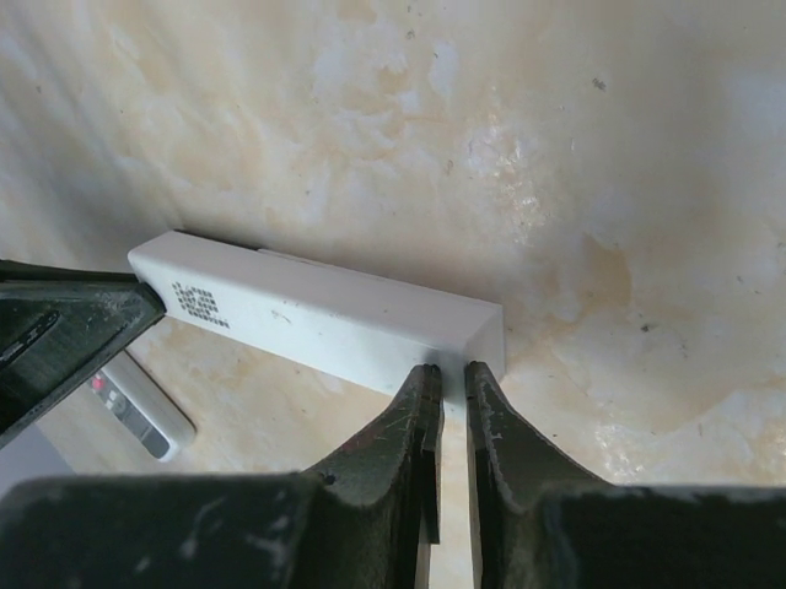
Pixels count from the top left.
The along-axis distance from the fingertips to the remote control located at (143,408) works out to 75 millimetres.
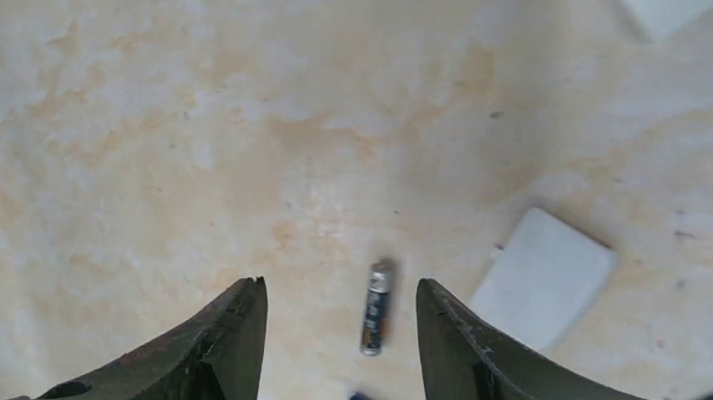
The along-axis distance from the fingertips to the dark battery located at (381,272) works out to 42 millimetres.
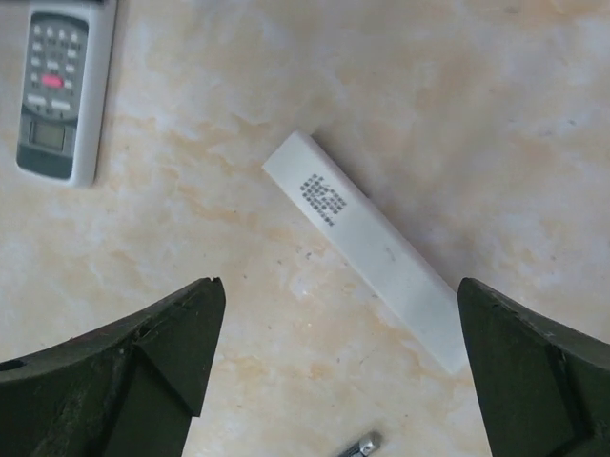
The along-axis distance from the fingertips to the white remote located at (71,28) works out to 179 millimetres.
